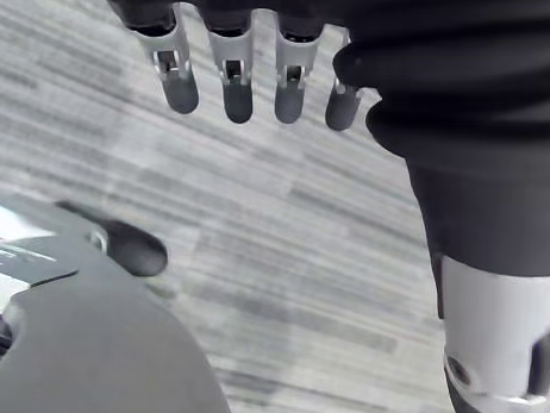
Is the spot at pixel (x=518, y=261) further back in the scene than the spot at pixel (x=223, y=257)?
No.

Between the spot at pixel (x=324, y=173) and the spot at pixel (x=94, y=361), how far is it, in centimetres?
~56.6 cm.

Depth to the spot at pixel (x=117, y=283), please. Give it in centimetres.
~23.4 cm.

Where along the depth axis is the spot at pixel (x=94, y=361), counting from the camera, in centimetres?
~14.6 cm.

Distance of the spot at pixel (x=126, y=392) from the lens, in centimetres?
~14.0 cm.

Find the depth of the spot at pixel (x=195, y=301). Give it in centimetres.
~61.6 cm.

